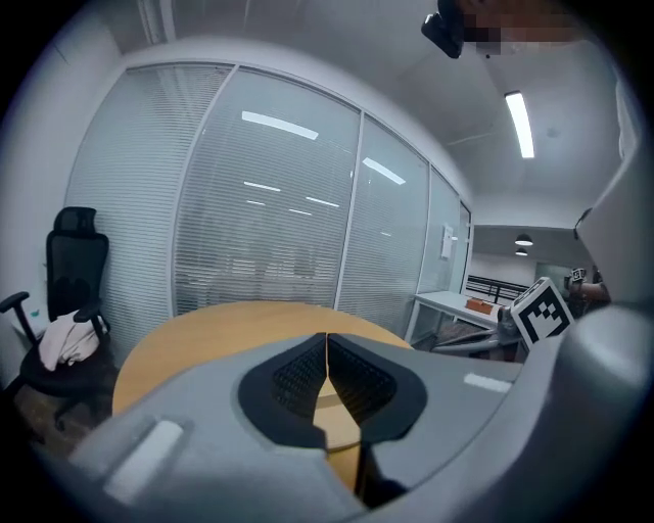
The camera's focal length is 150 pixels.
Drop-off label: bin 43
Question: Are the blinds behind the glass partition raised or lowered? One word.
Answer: Lowered

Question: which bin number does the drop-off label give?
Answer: The drop-off label gives bin 43.

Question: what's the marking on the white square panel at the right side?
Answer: Black blocky fiducial-style pattern

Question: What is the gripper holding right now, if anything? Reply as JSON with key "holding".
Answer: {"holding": null}

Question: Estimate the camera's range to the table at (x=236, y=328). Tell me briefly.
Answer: Somewhere near 0.53 metres.

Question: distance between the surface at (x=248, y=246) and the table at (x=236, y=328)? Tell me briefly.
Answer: Around 0.48 metres.

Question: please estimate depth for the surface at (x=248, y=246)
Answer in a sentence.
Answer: That's 0.85 metres.

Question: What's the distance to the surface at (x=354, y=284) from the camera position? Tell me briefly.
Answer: Around 1.21 metres.

